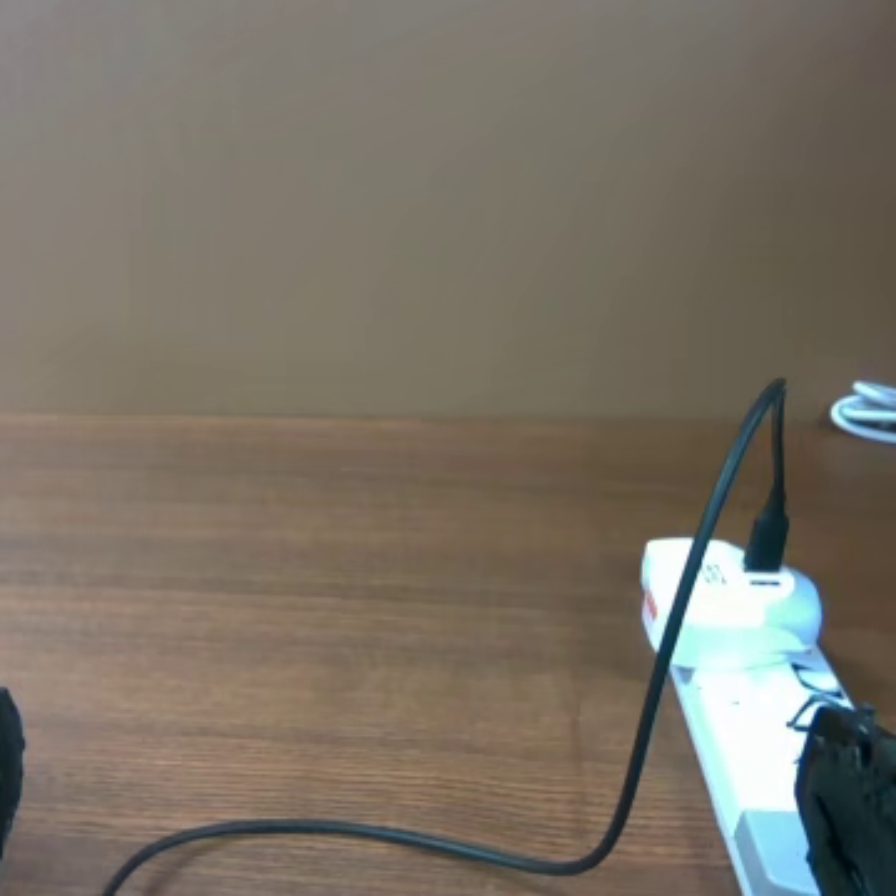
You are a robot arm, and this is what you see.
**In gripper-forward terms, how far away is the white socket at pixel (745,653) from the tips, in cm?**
19.7 cm

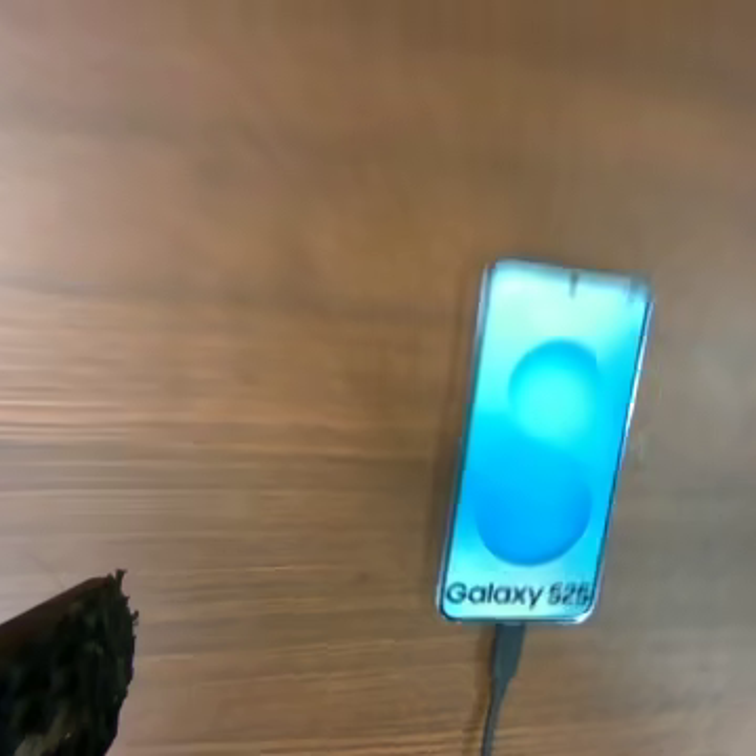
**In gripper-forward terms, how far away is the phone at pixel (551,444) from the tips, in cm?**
16.7 cm

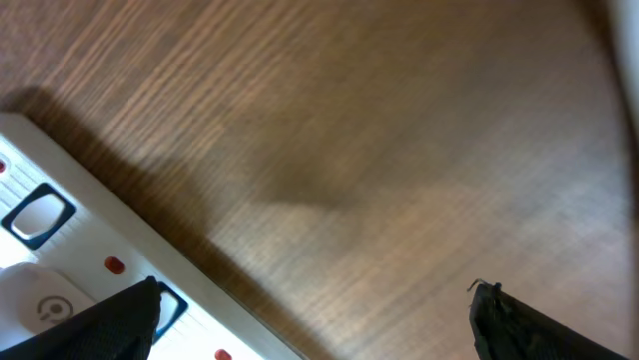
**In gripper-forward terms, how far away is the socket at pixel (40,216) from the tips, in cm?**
2.6 cm

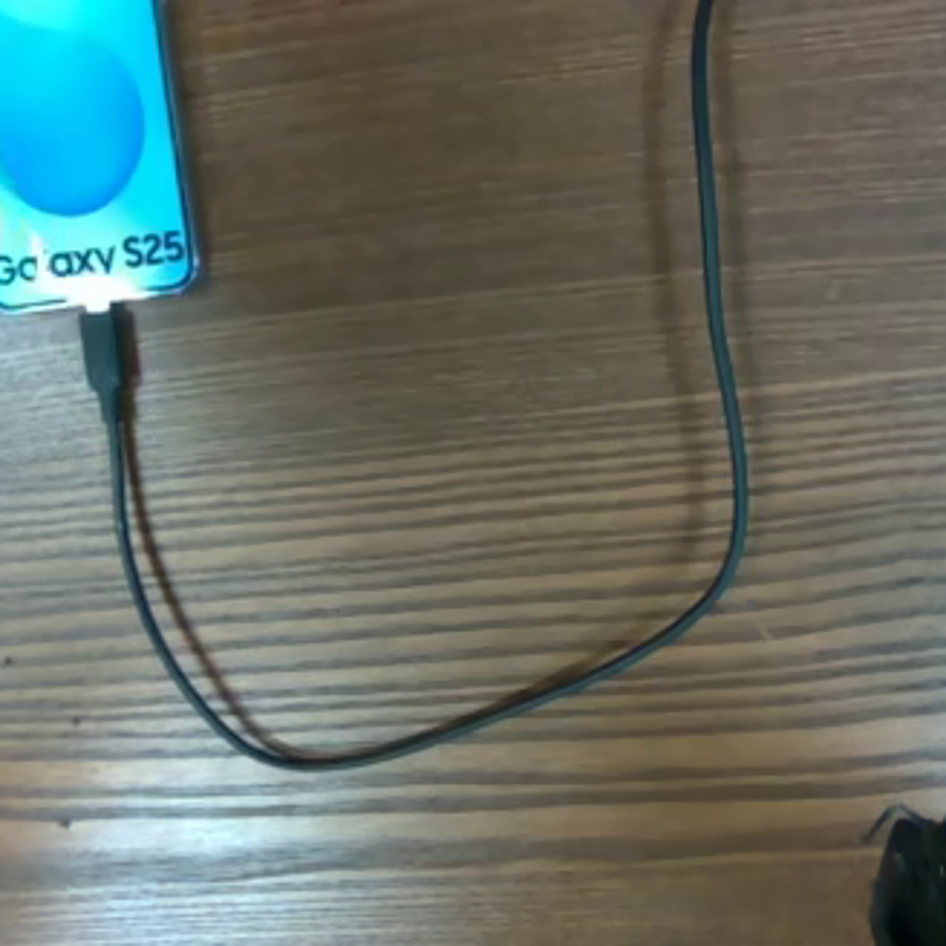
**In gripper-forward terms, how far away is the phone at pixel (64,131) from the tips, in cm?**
22.3 cm

